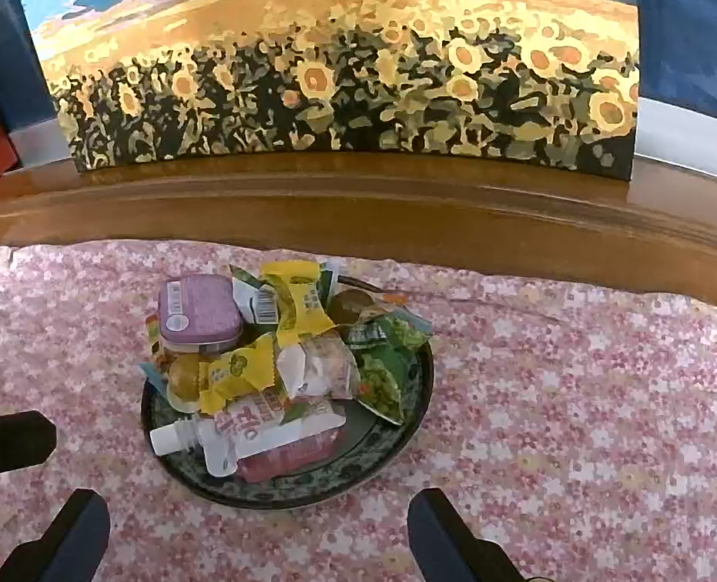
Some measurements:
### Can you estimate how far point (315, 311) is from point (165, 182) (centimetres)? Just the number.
20.8

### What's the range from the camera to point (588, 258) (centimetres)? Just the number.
28.3

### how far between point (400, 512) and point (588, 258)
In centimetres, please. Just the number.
19.5

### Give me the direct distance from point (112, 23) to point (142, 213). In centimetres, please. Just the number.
17.7

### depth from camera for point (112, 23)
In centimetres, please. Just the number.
31.8

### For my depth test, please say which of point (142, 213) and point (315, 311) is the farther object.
point (142, 213)

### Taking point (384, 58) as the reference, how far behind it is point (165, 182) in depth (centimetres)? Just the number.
6.8

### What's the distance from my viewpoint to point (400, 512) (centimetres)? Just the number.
21.3

